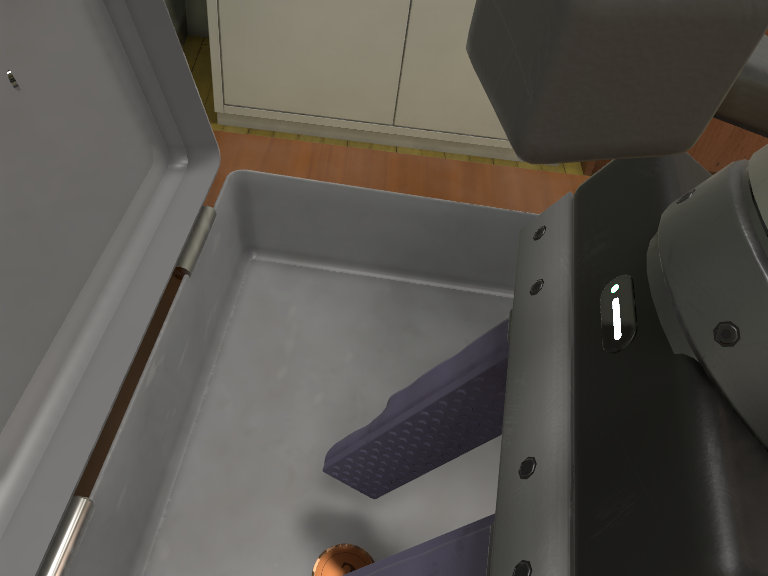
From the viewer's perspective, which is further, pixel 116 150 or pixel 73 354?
pixel 116 150

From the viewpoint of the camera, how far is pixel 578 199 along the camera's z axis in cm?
17.2

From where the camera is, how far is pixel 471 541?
150 millimetres

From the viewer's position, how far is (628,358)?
0.12 m

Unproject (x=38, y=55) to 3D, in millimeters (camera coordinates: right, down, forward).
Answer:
(-120, -81, 237)

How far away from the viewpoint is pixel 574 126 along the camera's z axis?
0.242 feet

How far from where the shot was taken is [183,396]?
28.4 centimetres

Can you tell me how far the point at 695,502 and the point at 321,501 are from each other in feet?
0.64

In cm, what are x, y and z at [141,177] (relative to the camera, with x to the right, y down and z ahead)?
(-10.7, -4.9, 30.3)

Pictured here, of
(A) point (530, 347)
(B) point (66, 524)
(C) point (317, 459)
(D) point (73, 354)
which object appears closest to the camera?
(A) point (530, 347)

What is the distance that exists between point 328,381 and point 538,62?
0.25 m

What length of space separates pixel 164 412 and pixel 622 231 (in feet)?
0.62

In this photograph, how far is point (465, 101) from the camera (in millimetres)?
1666

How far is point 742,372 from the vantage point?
0.343 ft

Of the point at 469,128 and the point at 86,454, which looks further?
the point at 469,128

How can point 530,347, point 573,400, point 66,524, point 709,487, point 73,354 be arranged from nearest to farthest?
point 709,487
point 573,400
point 530,347
point 66,524
point 73,354

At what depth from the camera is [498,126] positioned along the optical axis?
1712 mm

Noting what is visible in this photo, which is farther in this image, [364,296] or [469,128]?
[469,128]

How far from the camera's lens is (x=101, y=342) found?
25.0cm

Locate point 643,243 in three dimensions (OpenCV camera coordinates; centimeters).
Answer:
(5.3, -0.9, 13.9)

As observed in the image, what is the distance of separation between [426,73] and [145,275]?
1.45m

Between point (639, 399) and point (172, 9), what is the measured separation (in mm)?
1989

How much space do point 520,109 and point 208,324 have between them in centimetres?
25.5
